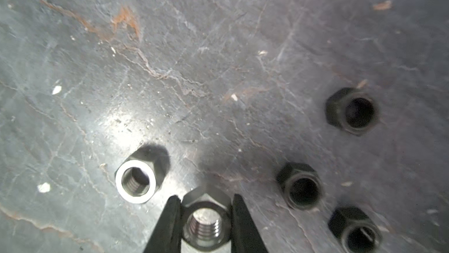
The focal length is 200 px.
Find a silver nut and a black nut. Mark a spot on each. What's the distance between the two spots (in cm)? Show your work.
Silver nut: pixel (142, 187), depth ≈ 11.5 cm
Black nut: pixel (355, 231), depth ≈ 10.8 cm
Gap in the image plane ≈ 12.2 cm
Depth gap = 11.5 - 10.8 = 0.7 cm
Straight-line distance = √(gap in the image plane² + depth gap²) = √(12.2² + 0.7²) = 12.2 cm
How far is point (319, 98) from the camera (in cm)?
11.0
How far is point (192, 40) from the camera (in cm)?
11.2
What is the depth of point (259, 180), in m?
0.12
